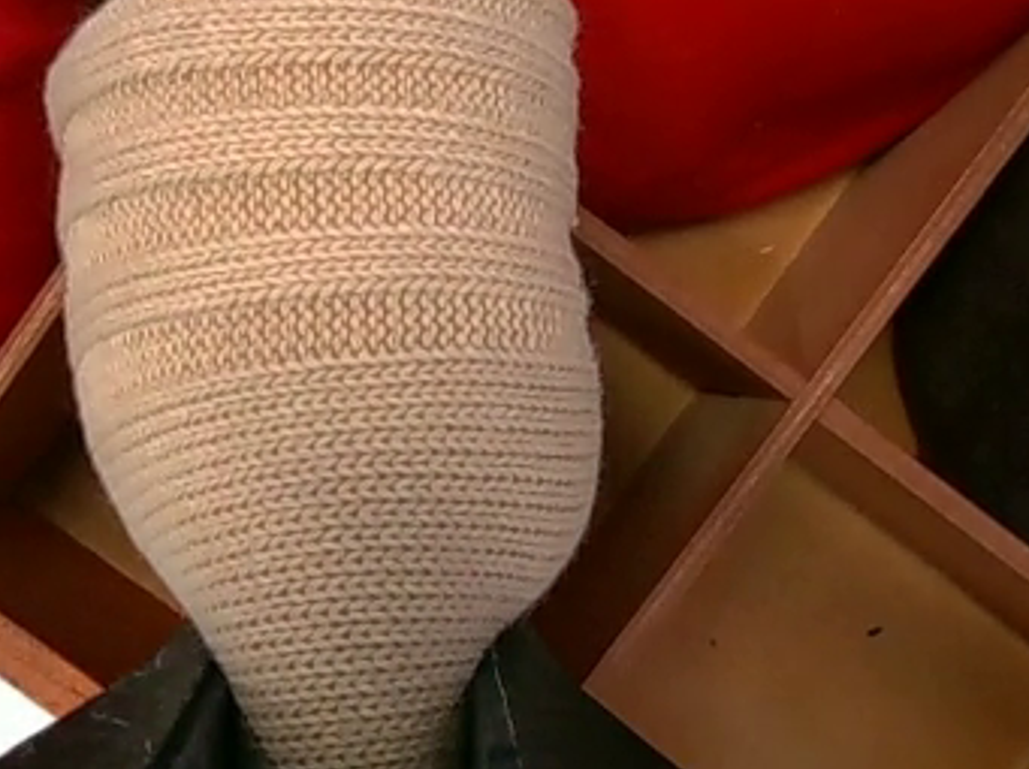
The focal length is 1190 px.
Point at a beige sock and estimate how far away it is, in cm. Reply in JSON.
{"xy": [336, 378], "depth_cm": 10.4}
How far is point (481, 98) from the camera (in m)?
0.11
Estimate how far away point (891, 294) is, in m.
0.15
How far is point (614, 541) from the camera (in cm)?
17.9
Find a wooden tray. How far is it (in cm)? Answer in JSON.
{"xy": [813, 622], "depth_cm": 19.5}
